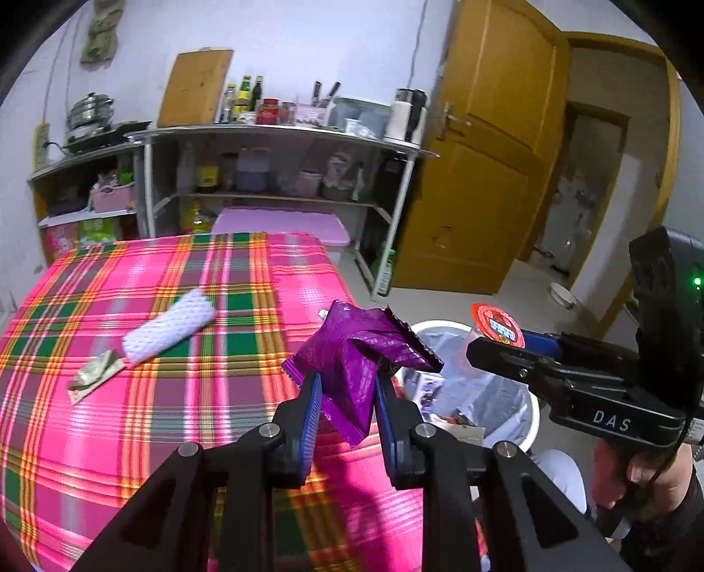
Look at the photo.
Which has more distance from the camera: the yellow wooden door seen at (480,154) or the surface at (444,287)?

The surface at (444,287)

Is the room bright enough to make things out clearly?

Yes, the room is lit well enough to see most things clearly, though the corners of the picture are dark.

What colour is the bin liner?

The bin liner is a greyish blue.

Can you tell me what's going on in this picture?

A black gripper holds a crumpled wrapper above a table with a plaid cloth, beside a lined bin, while a second gripper marked DAS holds another item and kitchen shelves and an open door stand behind.

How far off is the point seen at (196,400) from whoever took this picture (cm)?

Around 20.7 cm

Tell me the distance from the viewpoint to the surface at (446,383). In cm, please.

Around 45.1 cm

